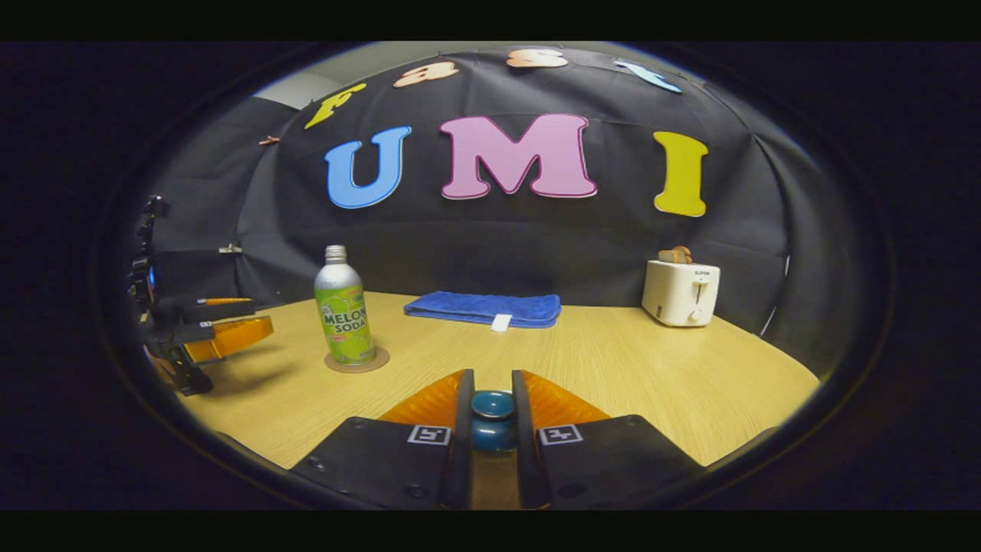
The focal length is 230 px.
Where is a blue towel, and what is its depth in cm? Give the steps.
Position in the image: (533, 311)
Edges: (405, 307), (559, 311)
Size in the image = √((559 − 405)² + (311 − 307)²) = 154 px
True size ≈ 35.1 cm
Distance = focal length × true size ÷ size in the image = 230 × 35.1 ÷ 154 = 52.4 cm
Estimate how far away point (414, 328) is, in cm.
42.5
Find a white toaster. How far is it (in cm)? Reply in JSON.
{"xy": [683, 284], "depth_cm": 33.9}
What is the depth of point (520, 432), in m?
0.07
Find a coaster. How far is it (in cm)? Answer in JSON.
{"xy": [379, 359], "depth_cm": 28.7}
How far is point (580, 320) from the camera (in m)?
0.48
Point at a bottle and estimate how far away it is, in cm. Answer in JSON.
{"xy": [339, 290], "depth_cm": 22.4}
